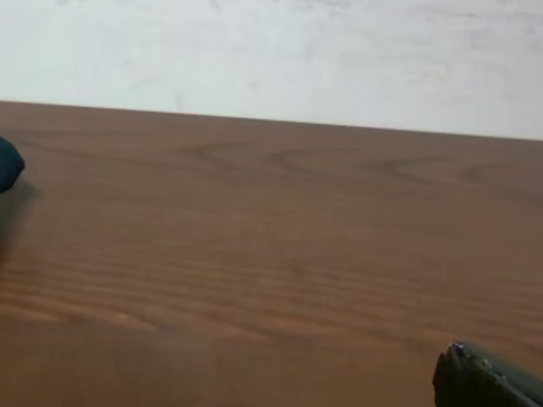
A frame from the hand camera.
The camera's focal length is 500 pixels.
From where the picture was taken, the white wall @ [324, 6] is about 55.5 centimeters away.
distance from the white wall @ [324, 6] to pixel [466, 36] is roughly 16.2 centimeters
The distance from pixel [34, 393] to pixel [311, 166] is 35.1 centimeters.
The distance between the camera and pixel [2, 54] comes out to 55.7 centimeters.
Subtracting the depth of pixel [115, 296] from that of pixel [257, 152] gives 20.9 centimeters.
Pixel [311, 166] lies at roughly 53.4 centimeters from the camera.
